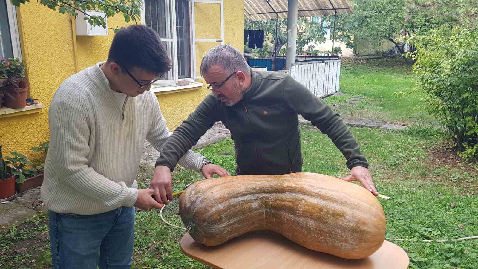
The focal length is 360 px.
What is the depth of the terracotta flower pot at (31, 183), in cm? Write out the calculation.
Edges: (16, 189), (43, 178)
Real span ≈ 39.4 cm
Apparent span = √((43 − 16)² + (189 − 178)²) = 29 px
Depth = focal length × real span ÷ apparent span = 360 × 39.4 ÷ 29 = 489.1 cm
